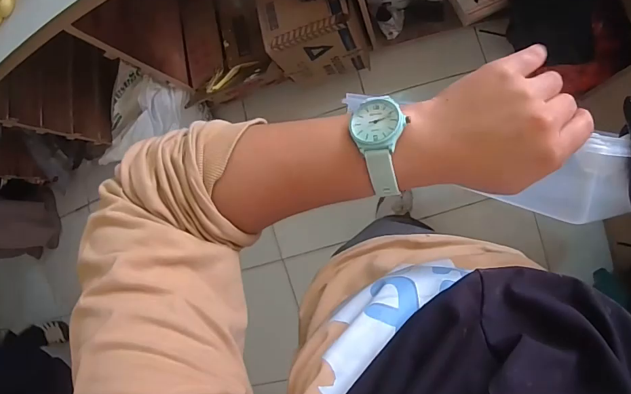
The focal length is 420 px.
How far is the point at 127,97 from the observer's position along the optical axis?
1.165 meters

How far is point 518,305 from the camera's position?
0.713ft

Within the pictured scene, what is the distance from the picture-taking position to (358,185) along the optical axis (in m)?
0.246

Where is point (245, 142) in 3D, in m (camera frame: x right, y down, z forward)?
(-0.043, -0.032, 0.250)

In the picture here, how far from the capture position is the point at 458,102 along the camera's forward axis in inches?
9.12

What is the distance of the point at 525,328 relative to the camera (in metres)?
0.212

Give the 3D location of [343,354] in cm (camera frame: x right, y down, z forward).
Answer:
(1.1, 8.1, 20.6)

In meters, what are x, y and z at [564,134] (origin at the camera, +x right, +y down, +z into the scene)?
(0.149, -0.038, 0.220)

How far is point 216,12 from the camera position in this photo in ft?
3.524

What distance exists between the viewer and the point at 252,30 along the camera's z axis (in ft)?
3.174

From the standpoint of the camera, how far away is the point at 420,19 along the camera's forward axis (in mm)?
1185

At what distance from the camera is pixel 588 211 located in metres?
0.261
